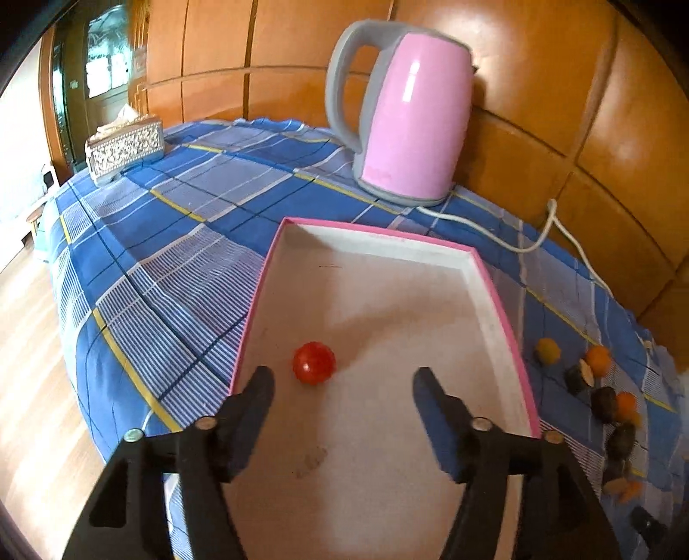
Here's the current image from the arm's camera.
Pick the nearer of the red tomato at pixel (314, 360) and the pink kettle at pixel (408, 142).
The red tomato.
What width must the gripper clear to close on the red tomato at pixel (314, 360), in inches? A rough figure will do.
Around 1 inch.
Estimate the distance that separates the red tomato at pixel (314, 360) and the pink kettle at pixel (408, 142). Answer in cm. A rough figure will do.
Around 26 centimeters.
